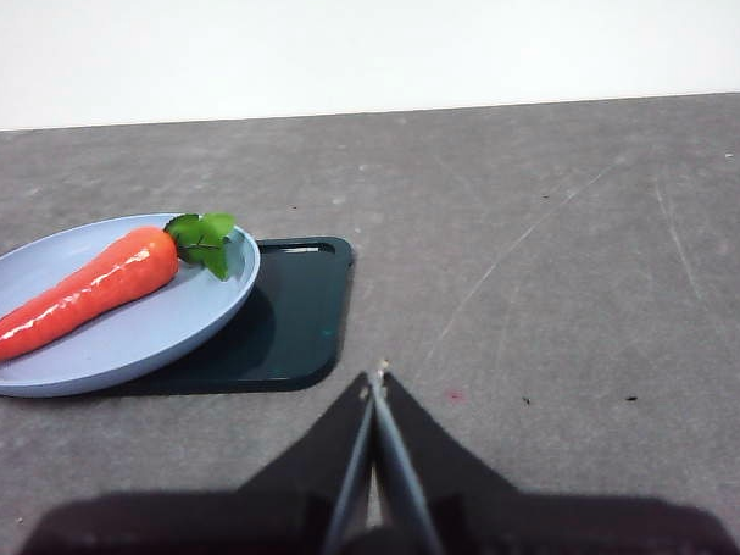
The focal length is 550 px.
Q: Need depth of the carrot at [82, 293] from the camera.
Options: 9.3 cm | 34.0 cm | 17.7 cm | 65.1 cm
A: 34.0 cm
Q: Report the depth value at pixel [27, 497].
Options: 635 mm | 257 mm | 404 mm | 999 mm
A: 257 mm
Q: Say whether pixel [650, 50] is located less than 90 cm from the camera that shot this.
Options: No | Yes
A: Yes
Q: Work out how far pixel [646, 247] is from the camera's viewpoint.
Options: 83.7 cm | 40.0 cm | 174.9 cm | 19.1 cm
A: 40.0 cm
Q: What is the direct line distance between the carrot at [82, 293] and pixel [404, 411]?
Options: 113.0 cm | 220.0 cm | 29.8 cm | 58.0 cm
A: 29.8 cm
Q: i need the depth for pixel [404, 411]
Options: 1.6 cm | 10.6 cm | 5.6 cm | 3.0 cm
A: 10.6 cm
